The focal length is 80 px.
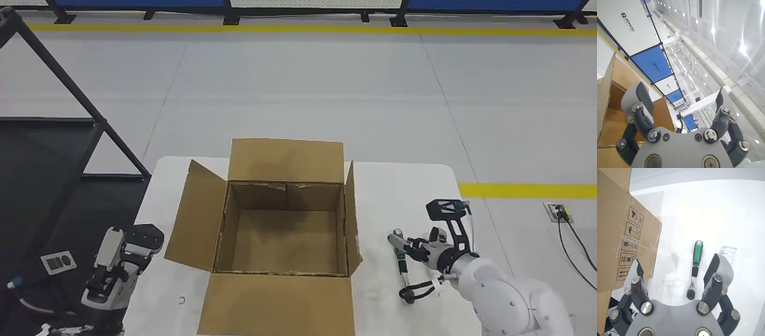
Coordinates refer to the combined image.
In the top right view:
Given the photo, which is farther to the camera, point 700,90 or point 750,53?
point 700,90

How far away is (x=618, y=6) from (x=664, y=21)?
25.096 feet

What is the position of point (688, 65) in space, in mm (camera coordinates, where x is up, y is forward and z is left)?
(1946, 7914, -795)

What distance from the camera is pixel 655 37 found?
7.108 feet

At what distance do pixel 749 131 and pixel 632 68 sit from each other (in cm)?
711.4

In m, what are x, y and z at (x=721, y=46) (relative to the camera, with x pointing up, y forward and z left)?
(2.435, 4.846, -2.675)

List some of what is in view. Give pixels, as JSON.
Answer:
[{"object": "box wall", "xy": [618, 97]}]

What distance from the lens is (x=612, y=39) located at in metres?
1.799

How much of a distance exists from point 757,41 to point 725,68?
95.33 inches

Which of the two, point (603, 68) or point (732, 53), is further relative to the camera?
point (732, 53)

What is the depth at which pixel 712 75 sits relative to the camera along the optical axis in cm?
604.5

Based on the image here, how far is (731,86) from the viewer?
195.60 inches

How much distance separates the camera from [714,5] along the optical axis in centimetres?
383.8

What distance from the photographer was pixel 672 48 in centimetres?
800.3

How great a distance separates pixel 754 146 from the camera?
13.422 feet

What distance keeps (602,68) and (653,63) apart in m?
1.632

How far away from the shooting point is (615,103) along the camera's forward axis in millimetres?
381

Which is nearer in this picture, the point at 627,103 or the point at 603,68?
the point at 627,103
